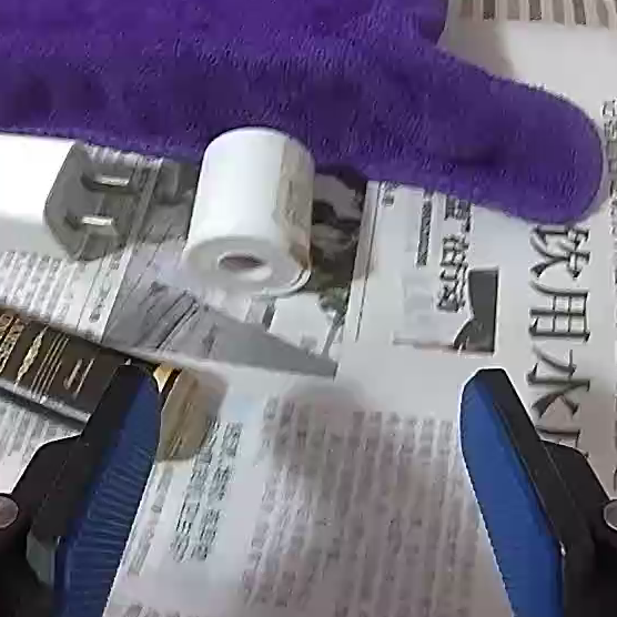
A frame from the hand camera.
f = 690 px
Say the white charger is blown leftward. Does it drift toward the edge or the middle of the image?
the edge
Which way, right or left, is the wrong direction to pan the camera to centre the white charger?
right
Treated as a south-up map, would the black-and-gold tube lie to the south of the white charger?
no
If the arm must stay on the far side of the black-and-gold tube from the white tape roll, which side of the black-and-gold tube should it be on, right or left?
left
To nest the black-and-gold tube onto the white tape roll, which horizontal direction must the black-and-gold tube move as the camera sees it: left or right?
right
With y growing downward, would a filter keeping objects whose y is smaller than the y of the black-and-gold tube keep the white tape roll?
yes
